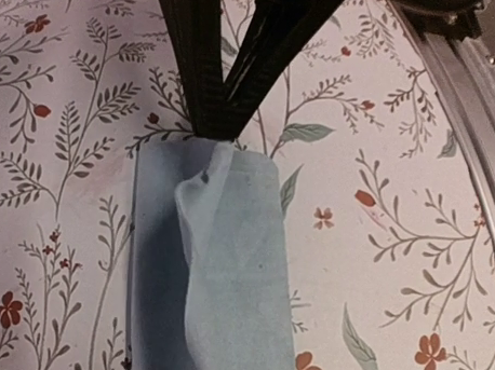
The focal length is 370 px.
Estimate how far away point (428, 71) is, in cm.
20.3
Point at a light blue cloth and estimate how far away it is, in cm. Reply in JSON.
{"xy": [211, 313], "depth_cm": 13.9}
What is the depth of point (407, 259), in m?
0.154
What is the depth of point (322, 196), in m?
0.163
